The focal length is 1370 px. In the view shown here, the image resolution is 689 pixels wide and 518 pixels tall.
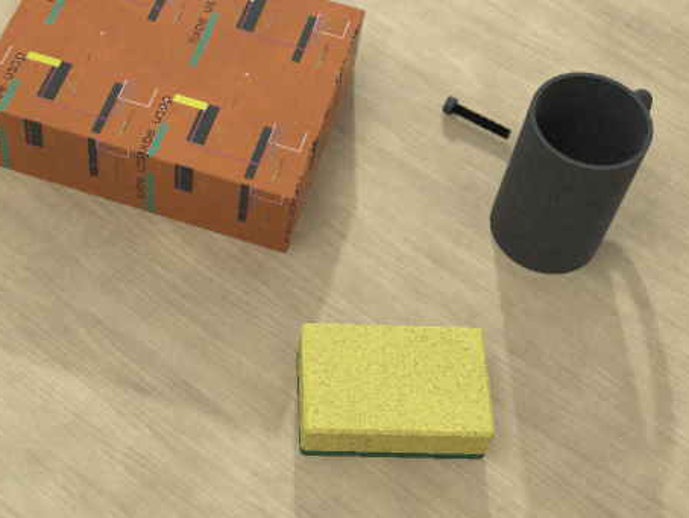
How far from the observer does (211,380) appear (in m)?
0.802

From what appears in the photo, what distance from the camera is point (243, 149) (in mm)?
820

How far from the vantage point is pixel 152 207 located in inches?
33.58

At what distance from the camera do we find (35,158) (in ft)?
2.771

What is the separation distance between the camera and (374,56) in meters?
0.951

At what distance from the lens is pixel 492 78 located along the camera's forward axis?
37.54 inches

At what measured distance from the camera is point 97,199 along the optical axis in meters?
0.860

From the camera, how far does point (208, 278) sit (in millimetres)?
839

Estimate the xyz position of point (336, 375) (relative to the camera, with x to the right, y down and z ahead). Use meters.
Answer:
(-0.005, 0.066, 0.776)

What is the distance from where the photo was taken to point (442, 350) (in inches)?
31.26

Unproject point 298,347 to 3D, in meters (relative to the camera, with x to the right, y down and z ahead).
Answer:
(-0.027, 0.052, 0.808)

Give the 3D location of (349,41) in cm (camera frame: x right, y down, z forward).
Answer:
(0.4, -13.9, 87.7)
